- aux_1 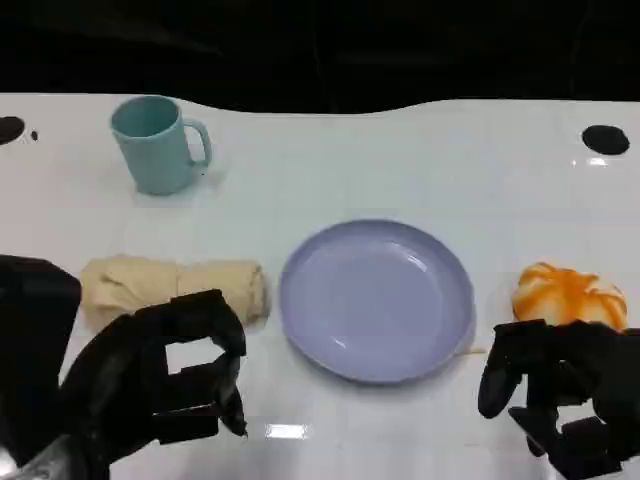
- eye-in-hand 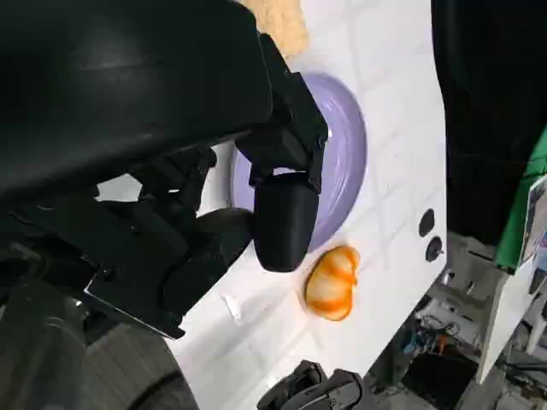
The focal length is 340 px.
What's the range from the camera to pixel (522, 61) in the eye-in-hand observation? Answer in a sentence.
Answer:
The camera is 27.7 inches from pixel (522, 61) in the eye-in-hand observation.
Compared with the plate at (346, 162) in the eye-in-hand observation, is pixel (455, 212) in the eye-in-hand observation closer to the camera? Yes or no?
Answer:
No.
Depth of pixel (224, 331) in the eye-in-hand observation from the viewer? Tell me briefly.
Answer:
Close to 14.6 inches.
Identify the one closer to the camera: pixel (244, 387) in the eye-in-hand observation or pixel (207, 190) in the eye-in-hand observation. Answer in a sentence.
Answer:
Pretty sure it's pixel (207, 190) in the eye-in-hand observation.
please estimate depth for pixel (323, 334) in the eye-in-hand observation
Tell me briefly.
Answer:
Somewhere near 20.2 inches.
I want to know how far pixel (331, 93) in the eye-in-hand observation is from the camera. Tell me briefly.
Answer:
Roughly 14.4 inches.
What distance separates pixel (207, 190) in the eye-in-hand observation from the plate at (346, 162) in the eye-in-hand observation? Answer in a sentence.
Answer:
The distance is about 7.5 inches.
